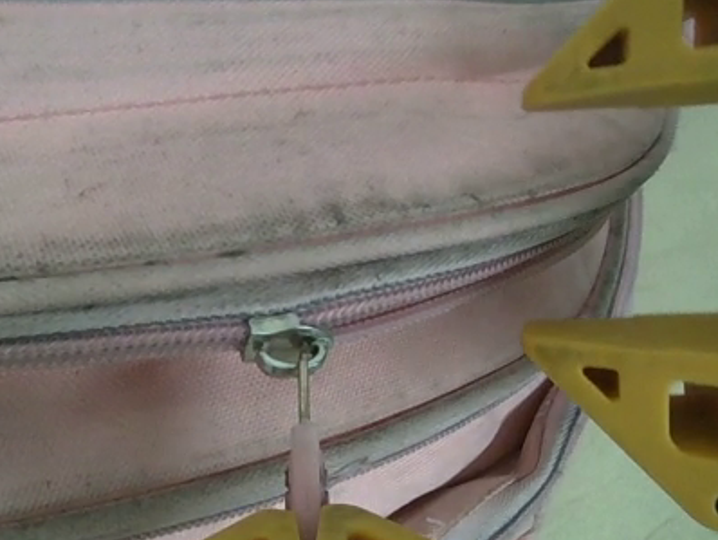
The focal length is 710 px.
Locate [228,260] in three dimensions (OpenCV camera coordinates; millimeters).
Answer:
(-19, -1, 102)

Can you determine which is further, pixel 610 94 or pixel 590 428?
pixel 590 428

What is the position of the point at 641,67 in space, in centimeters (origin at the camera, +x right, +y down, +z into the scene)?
(3.9, -2.8, 10.2)

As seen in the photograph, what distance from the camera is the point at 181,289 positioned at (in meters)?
0.101

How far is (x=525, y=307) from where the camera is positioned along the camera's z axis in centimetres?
14.7

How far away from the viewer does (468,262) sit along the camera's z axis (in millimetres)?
125

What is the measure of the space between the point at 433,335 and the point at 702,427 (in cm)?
4.7

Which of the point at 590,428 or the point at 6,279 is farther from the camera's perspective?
the point at 590,428

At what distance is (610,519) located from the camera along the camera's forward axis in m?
0.283

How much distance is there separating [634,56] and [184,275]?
0.231 ft

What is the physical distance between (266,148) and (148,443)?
52mm

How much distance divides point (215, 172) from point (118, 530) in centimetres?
5.9

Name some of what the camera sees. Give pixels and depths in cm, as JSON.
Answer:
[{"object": "small metal slider", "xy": [287, 344], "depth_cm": 10.8}]

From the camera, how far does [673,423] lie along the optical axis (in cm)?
10.8

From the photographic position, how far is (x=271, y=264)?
0.105 metres

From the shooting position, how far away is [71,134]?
10.8 centimetres

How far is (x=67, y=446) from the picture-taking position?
0.348 ft

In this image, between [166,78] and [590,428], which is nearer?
[166,78]
